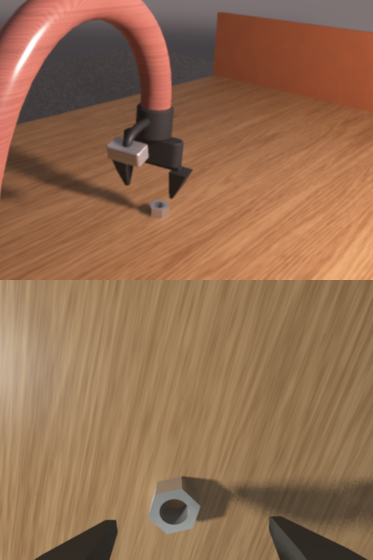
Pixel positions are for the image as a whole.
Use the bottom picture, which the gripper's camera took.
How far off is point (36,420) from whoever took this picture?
Around 5.5 in.
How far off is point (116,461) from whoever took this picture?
Around 5.8 in.
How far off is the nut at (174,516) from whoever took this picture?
Around 5.9 in.
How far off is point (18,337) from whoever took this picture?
Around 5.0 in.
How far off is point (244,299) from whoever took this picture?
Around 5.0 in.
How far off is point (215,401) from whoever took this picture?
Around 5.5 in.
